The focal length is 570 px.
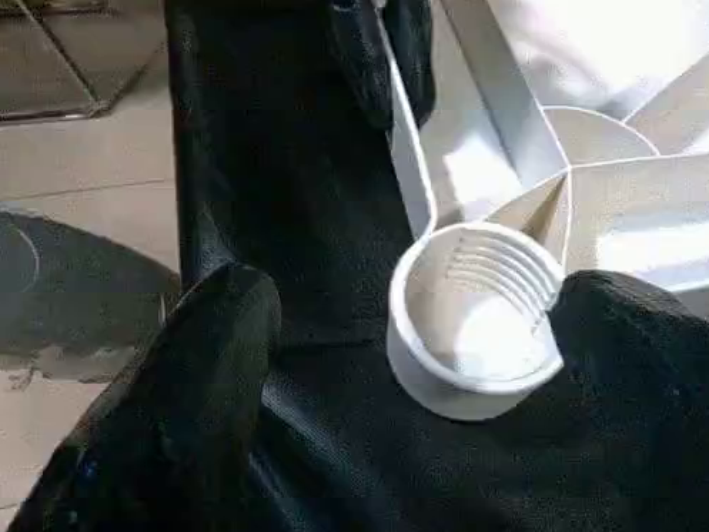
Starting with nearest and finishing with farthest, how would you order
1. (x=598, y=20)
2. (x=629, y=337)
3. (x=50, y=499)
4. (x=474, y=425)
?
(x=50, y=499), (x=629, y=337), (x=474, y=425), (x=598, y=20)

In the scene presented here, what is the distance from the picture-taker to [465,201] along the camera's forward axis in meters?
0.237

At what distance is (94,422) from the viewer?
65 millimetres

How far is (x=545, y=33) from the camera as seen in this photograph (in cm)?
28.8

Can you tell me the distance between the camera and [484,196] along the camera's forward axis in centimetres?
23.8

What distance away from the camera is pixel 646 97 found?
262mm

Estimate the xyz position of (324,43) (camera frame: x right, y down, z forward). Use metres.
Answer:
(-0.015, -0.111, 0.278)

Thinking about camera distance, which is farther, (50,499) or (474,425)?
(474,425)

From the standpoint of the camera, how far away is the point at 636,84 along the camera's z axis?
0.887 feet

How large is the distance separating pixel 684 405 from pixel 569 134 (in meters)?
0.184

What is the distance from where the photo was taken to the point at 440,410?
7.12 inches

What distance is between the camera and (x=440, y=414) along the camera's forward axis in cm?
18.4

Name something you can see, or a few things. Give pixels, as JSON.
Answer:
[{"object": "corner socket", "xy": [478, 318]}]

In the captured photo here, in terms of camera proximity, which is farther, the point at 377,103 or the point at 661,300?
the point at 377,103

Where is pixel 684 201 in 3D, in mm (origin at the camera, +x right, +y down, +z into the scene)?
(136, -27, 223)

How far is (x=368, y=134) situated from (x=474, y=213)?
0.058 meters

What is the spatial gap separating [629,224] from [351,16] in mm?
139

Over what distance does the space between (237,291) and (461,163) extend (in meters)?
0.179
